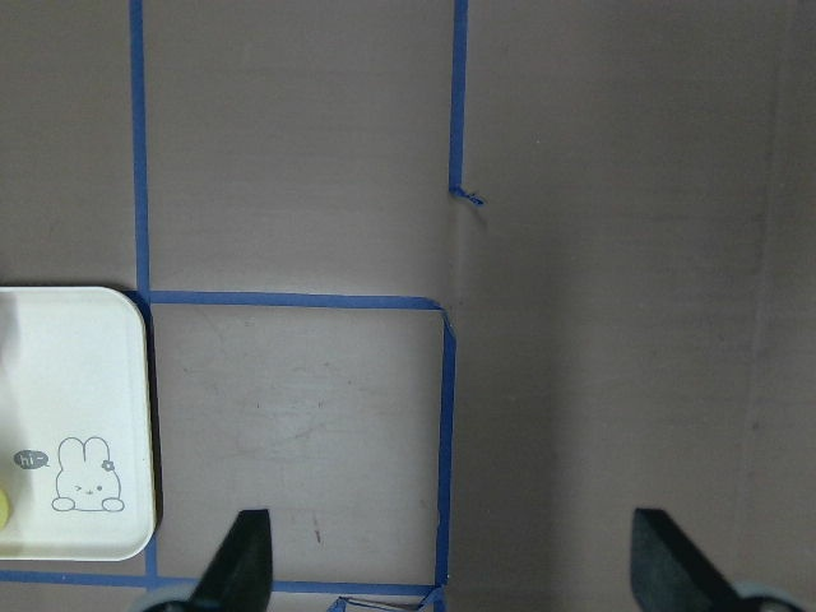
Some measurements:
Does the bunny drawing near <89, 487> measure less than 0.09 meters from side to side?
yep
